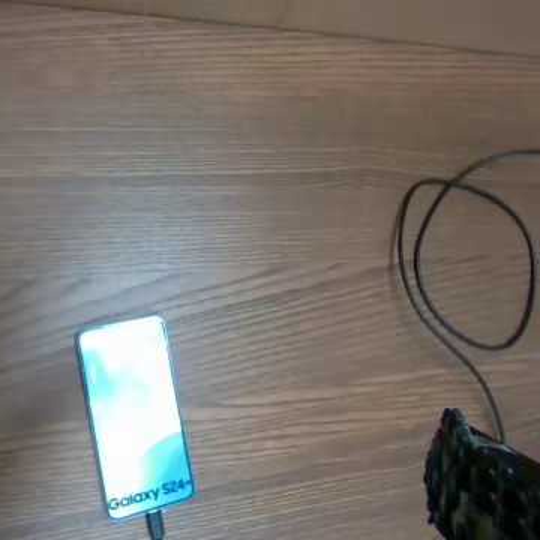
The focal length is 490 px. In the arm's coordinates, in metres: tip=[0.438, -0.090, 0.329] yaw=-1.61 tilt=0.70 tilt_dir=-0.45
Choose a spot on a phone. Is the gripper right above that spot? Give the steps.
Phone: pixel (122, 350)
Spot straight below the gripper: (77, 375)
Gap right in the image ≈ 0.036 m
Gap up in the image ≈ 0.021 m
Image right, in the arm's axes = (cos(yaw), sin(yaw)) = (cos(-1.61), sin(-1.61)) = (-0.039, -0.999)
Image up, in the arm's axes = (-sin(yaw), cos(yaw)) = (0.999, -0.039)
Move = gap right × image right + gap up × image up = 0.036 × (-0.039, -0.999) + 0.021 × (0.999, -0.039) = (0.020, -0.037) m
New position = tip + move = (0.438, -0.090) + (0.020, -0.037) = (0.458, -0.127) m
Length of the move = √(0.020² + (-0.037)²) = 0.042 m
Lined up (within 0.02 m)? 0.042 ≥ 0.02, so no
